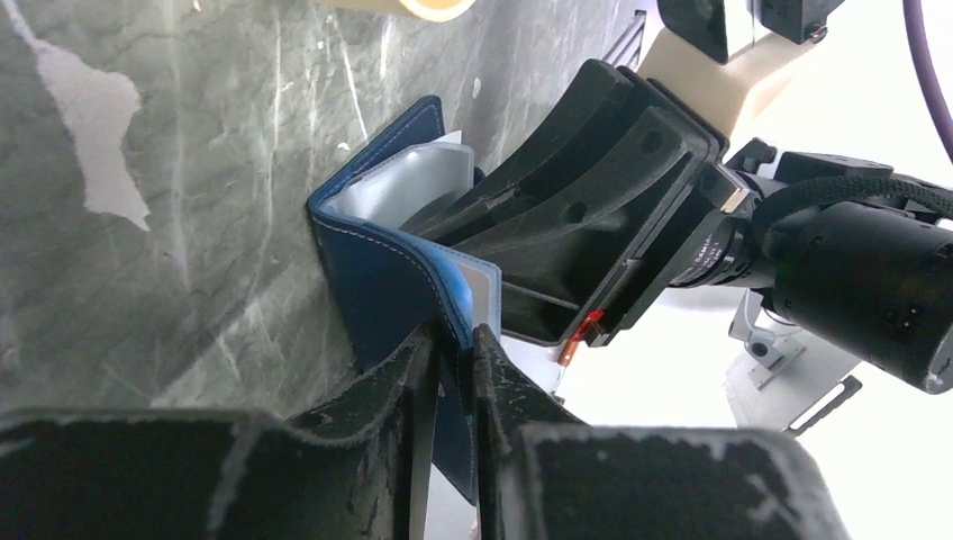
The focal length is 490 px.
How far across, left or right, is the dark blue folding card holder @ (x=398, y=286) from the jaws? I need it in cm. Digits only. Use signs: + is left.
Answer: +1.8
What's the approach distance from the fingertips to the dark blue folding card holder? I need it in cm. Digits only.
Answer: 1.2
